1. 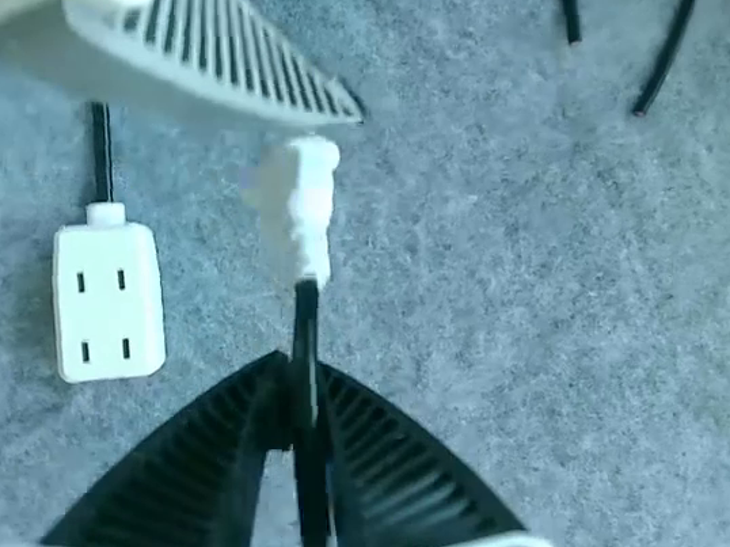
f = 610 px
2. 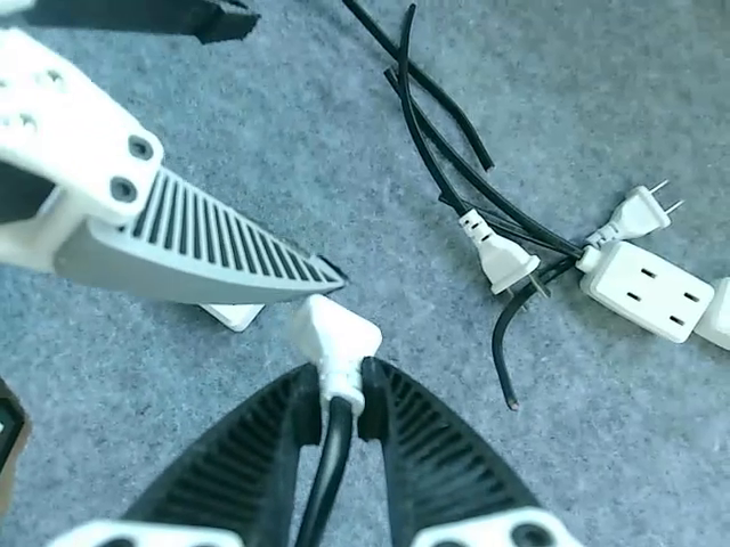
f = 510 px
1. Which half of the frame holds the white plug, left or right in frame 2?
Right.
